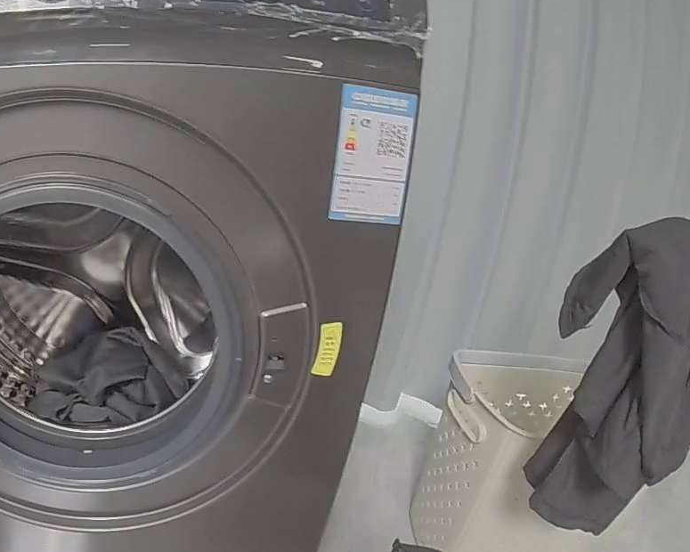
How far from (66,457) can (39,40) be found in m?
0.420

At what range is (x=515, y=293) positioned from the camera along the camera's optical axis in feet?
4.250

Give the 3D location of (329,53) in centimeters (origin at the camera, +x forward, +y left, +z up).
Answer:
(35.9, 0.3, 17.4)

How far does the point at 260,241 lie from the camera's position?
0.396m

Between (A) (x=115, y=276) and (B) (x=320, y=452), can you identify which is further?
(A) (x=115, y=276)

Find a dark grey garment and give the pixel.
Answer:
(636, 368)

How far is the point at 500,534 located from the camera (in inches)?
27.08

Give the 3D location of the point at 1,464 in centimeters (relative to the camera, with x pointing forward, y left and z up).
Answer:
(36.6, 34.8, -20.2)

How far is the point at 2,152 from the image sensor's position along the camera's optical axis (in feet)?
0.968

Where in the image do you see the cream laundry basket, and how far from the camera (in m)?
(491,469), 0.660 m

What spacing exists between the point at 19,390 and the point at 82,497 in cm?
18.2

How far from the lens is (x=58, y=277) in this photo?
59.7cm

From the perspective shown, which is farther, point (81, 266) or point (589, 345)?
point (589, 345)

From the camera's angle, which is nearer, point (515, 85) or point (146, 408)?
point (146, 408)

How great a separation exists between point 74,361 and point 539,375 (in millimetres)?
818

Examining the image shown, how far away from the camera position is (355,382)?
0.469 metres

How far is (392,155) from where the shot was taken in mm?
406

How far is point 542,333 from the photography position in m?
1.386

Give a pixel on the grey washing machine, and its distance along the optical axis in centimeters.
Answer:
(90, 261), 60.8 centimeters

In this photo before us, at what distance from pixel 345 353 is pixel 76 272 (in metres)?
0.431
